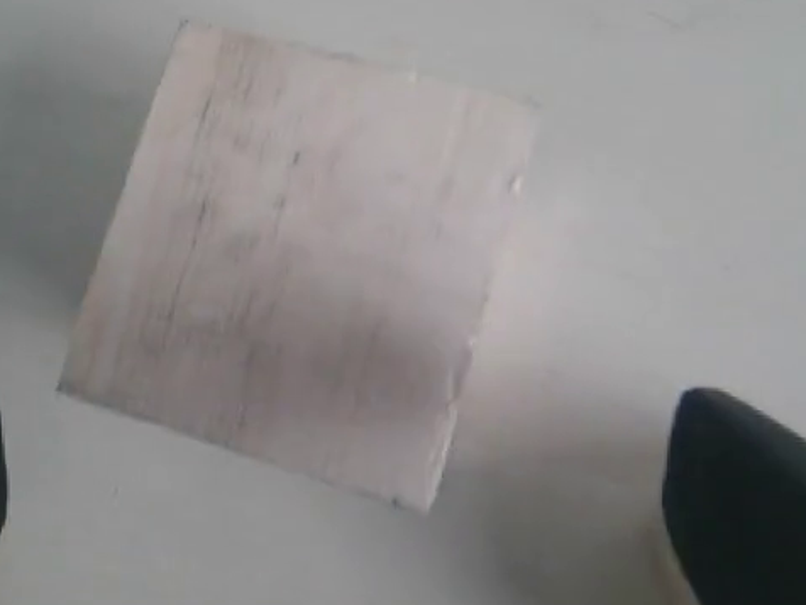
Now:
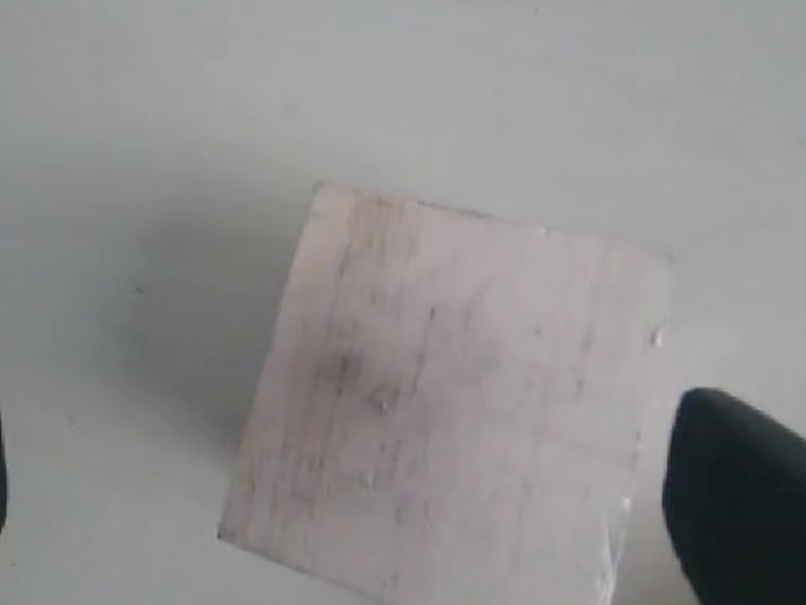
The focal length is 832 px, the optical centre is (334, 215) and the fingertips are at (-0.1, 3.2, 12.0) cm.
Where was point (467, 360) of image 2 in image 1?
[329, 205]
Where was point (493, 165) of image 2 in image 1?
[368, 32]
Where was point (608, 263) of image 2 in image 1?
[473, 109]
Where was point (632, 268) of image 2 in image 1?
[496, 115]
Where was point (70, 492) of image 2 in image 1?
out of view
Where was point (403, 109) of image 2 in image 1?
out of view
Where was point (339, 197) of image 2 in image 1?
[206, 33]
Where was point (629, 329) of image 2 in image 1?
[489, 175]
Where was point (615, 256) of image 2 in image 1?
[481, 102]
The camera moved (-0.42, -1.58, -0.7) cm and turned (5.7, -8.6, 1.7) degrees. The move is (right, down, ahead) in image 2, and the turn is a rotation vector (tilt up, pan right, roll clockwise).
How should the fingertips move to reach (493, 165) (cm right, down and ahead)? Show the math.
Same point in image 1: (368, 32)
Lens distortion: small
With the camera's turn undone = (368, 32) rotated by (-5.7, 8.6, -1.7) degrees = (489, 112)
Shift in y = 112 - 165 = -53 px
Pixels from centre = 112 - 215 = -103 px
Depth = (focal length * move down - pixels from centre * move ahead) / shift = (832 * (-1.58) - (-103) * (-0.7)) / (-53) = (-1314.56 - 72.1) / (-53) = -1386.66 / (-53) = 26.2 cm
Right of the camera = (x - centre x) * depth / focal length = (493 - 334) * 26.2 / 832 = 5.0 cm
Down from the camera = (y - centre y) * depth / focal length = (165 - 215) * 26.2 / 832 = -1.6 cm
Offset = (right, down, depth) - fingertips = (5.0, -1.6, 26.2) - (-0.1, 3.2, 12.0) = (5.1, -4.8, 14.2) cm
Between the fingers? no
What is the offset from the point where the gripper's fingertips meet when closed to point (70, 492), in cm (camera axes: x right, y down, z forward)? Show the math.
Same point in image 1: out of view, so can't triangulate
Estimated depth ~ 27.2 cm
Right of the camera ~ -8.6 cm
Down from the camera ~ 8.9 cm
Offset = (right, down, depth) - fingertips = (-8.6, 8.9, 27.2) - (-0.1, 3.2, 12.0) = (-8.5, 5.7, 15.2) cm
Between the fingers? no
